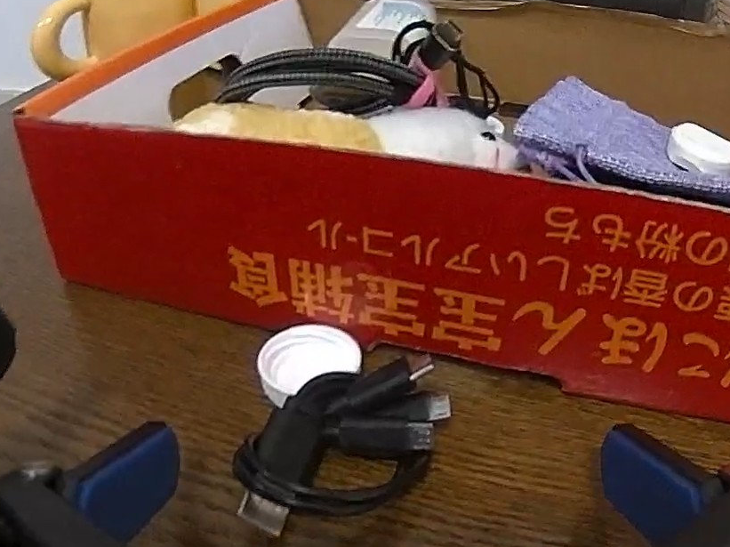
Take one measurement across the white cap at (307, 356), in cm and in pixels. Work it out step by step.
Real size ≈ 3.0 cm
Endpoints: (259, 378), (352, 337)
Apparent size = sqrt((352 - 259)^2 + (378 - 337)^2) = 102 px
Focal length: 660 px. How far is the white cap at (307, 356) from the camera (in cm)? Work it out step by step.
Distance = focal length * real size / apparent size = 660 * 3.0 / 102 = 19.4 cm
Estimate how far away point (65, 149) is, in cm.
19.5
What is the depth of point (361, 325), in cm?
19.7
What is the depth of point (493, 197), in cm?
15.8
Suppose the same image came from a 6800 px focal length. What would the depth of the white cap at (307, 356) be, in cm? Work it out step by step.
Distance = focal length * real size / apparent size = 6800 * 3.0 / 102 = 200.0 cm
